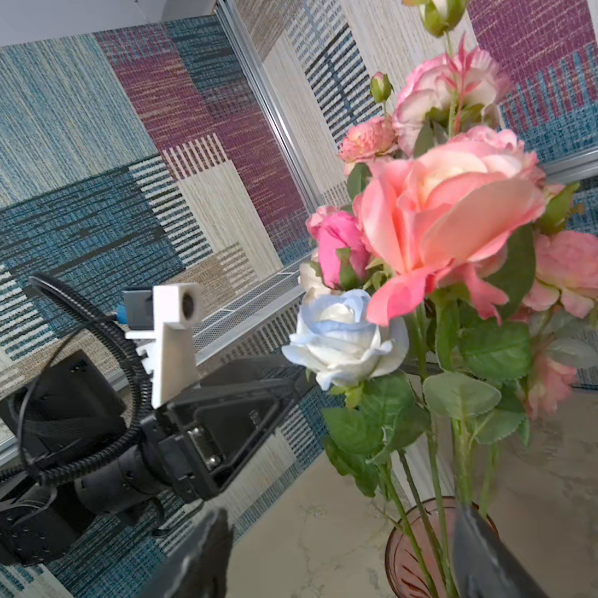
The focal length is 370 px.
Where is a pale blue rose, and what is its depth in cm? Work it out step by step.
Position in the image: (342, 335)
Edges: (301, 308), (388, 373)
Apparent size = sqrt((388 - 301)**2 + (373 - 308)**2) = 109 px
Actual size ~ 7.2 cm
Depth = focal length * actual size / apparent size = 370 * 7.2 / 109 = 24.4 cm
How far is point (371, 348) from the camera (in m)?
0.230
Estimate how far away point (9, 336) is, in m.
0.621
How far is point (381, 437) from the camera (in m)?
0.260
